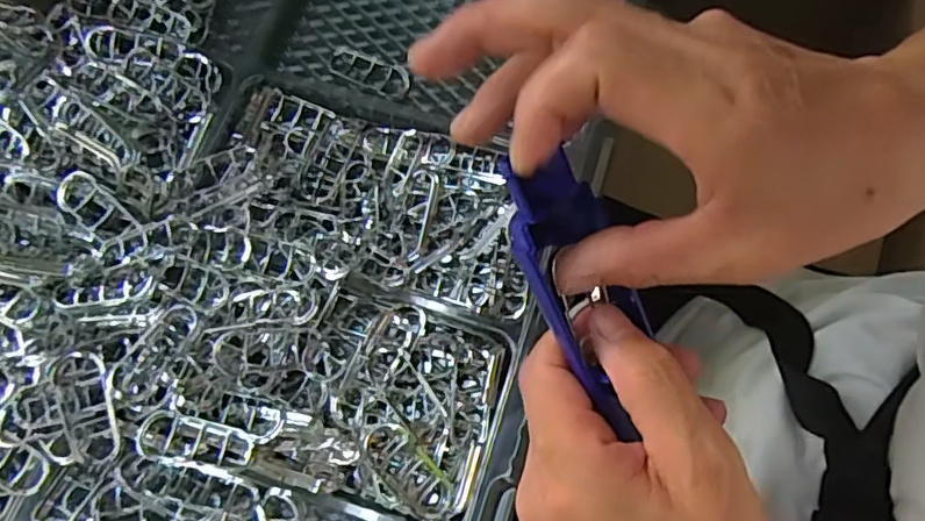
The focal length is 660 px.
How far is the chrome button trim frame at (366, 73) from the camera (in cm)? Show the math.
Edges: (330, 60), (411, 87)
Physical span: about 5.2 cm
Apparent span = sqrt((411 - 330)^2 + (87 - 60)^2) = 85 px
Distance from the camera = focal length * physical span / apparent span = 660 * 5.2 / 85 = 40.4 cm
